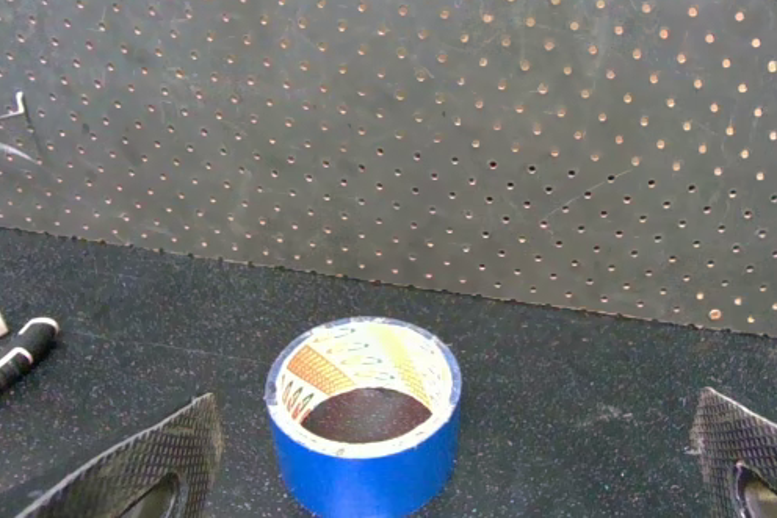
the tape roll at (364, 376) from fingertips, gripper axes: Left by 6 cm; down by 13 cm; forward by 15 cm
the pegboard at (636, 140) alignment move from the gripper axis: Right by 11 cm; down by 2 cm
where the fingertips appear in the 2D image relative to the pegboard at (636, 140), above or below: Below
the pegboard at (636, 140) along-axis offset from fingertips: 24 cm
